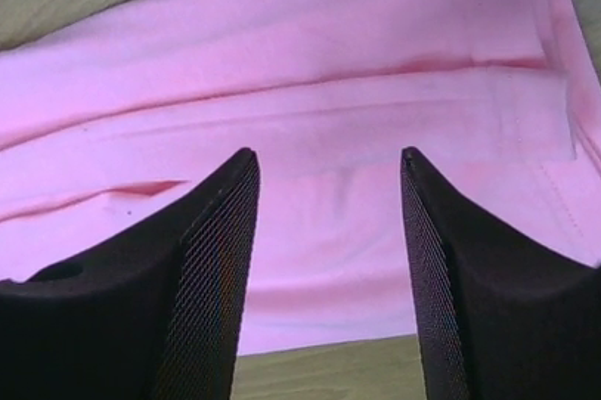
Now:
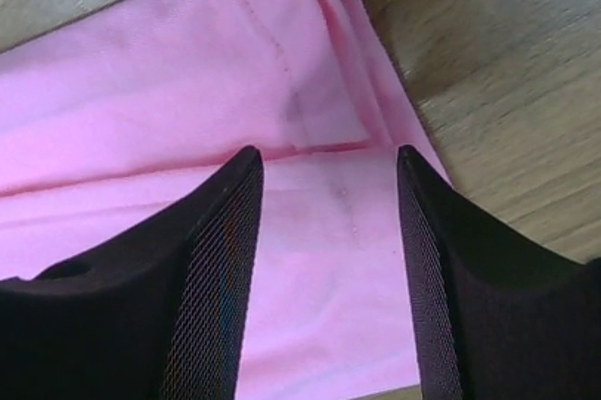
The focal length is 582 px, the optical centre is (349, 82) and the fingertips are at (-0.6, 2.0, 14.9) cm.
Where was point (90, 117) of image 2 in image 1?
[286, 31]
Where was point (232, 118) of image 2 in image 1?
[418, 33]
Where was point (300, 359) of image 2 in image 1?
[401, 289]
